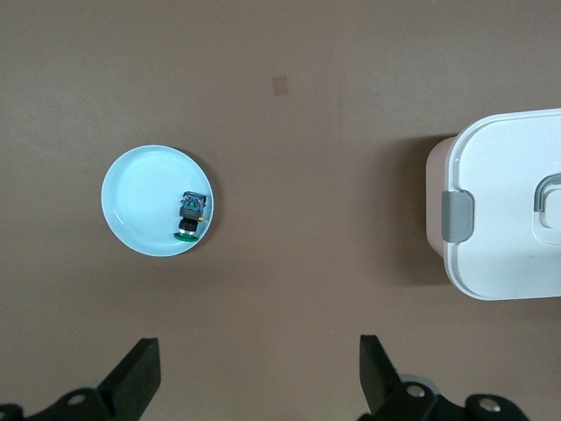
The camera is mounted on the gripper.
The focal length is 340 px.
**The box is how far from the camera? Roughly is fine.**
Approx. 42 centimetres

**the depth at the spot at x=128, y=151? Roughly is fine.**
Approx. 56 centimetres

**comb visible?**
No

